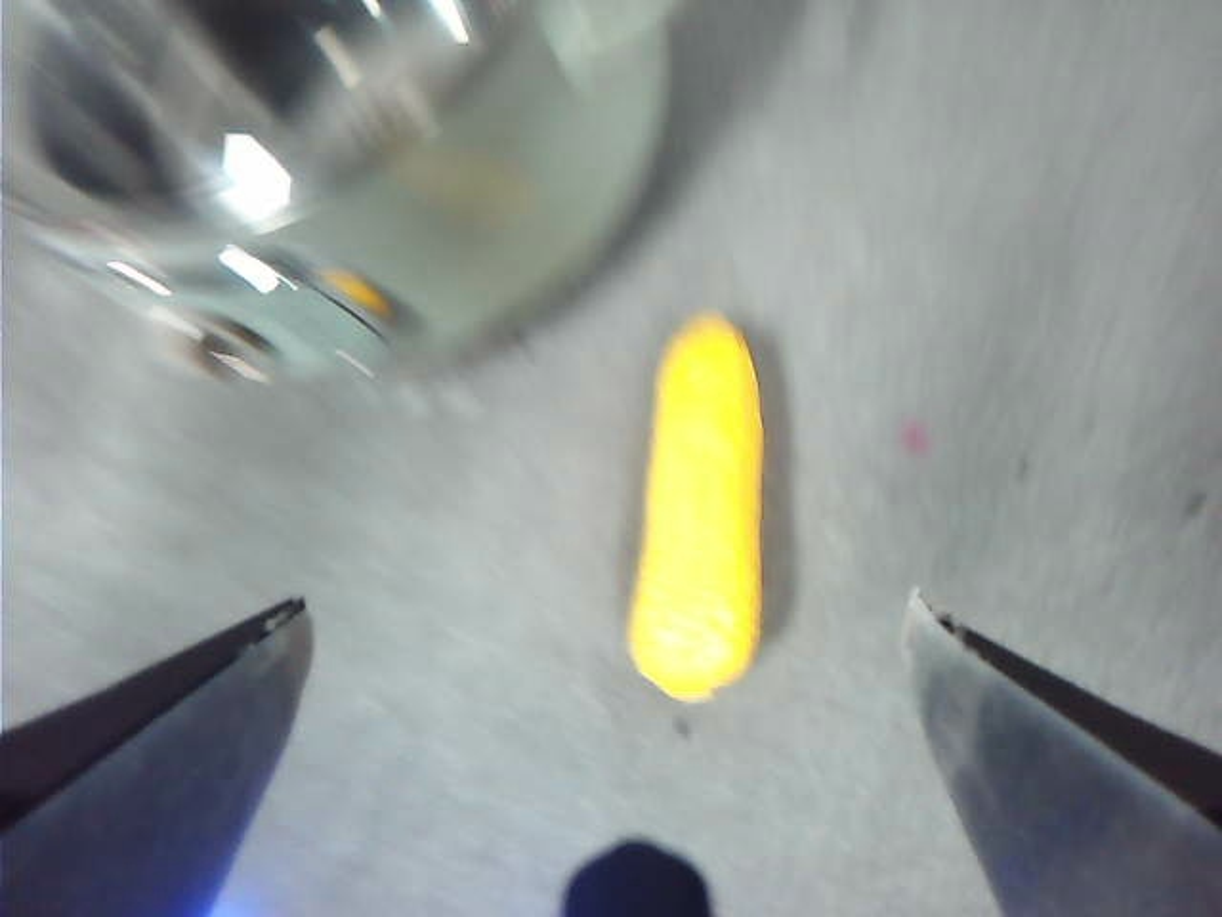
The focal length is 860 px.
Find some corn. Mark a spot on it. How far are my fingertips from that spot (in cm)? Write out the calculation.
Where the fingertips would meet: at (633, 662), depth ≈ 12.3 cm
Corn: at (701, 467), depth ≈ 29.8 cm
Forward = object depth − fingertip depth = 29.8 − 12.3 = 17.5 cm
Right of the fingertips ≈ 2.5 cm
Down from the fingertips ≈ -2.6 cm
Total distance = √(forward² + right² + down²) = √(17.5² + 2.5² + (-2.6)²) = 17.9 cm
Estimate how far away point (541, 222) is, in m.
0.299
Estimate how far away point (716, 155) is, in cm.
35.8
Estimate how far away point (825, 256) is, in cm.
33.4
